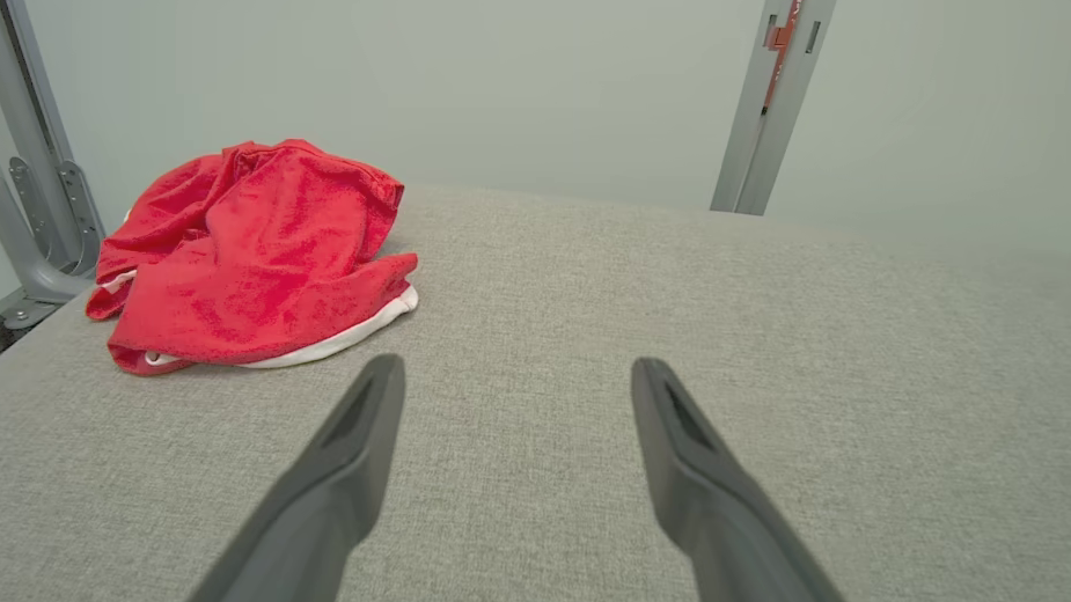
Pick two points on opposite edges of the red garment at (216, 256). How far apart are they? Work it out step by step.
True size: about 17.6 cm
Endpoints: (98, 265), (379, 246)
Size in pixels = sqrt((379 - 98)^2 + (265 - 246)^2) = 282 px
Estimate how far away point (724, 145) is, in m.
0.739
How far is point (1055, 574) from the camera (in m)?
0.205
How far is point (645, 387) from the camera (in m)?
0.099
